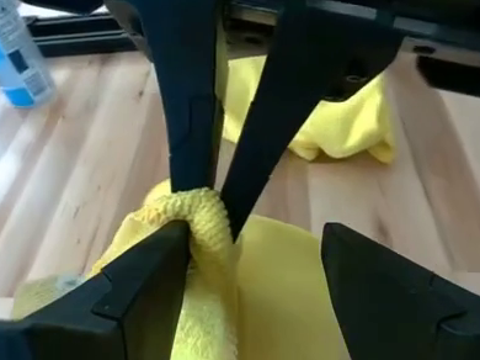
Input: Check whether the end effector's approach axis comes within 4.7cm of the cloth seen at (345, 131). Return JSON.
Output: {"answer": false}
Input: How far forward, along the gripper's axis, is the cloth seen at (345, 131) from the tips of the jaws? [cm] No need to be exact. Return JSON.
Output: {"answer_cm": 23}
